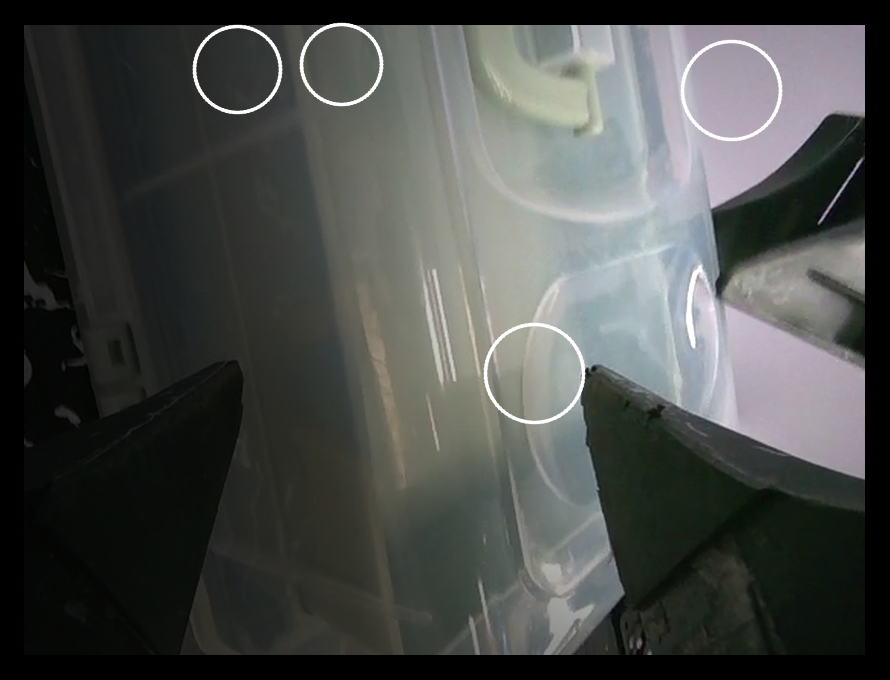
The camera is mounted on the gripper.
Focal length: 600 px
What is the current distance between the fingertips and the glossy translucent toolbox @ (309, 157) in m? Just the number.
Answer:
0.058
